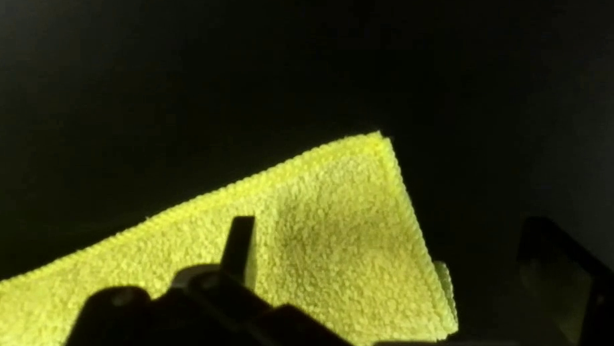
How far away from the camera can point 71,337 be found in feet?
0.313

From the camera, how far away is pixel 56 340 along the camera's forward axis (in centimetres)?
18.2

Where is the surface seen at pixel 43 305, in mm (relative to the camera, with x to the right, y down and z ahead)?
(-98, 49, 182)

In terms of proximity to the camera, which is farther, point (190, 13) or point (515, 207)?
point (515, 207)

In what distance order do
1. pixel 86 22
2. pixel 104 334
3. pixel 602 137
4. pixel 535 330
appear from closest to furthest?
pixel 104 334, pixel 86 22, pixel 602 137, pixel 535 330

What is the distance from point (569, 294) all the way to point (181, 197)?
12.9 centimetres

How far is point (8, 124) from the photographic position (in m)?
0.166

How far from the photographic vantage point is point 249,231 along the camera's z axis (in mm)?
144

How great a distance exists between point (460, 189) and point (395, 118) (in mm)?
39

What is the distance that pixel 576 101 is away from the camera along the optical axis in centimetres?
17.2

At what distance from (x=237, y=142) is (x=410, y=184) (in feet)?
0.216

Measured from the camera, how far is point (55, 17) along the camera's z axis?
15.1cm

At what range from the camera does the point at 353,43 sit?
0.159 m

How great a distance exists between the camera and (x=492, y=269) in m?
0.202

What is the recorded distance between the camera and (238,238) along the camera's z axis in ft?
0.458

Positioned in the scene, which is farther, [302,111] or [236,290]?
[302,111]

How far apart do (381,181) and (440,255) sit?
1.71 inches

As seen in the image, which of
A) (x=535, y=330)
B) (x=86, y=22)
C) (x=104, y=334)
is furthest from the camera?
(x=535, y=330)

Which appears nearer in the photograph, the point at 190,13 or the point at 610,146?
the point at 190,13

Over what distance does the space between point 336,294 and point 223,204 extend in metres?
0.052

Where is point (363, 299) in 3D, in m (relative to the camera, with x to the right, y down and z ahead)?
(0.021, 0.046, 0.180)

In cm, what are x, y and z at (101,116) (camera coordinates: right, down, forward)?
(-7.0, -1.9, 16.6)

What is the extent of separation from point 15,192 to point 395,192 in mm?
138
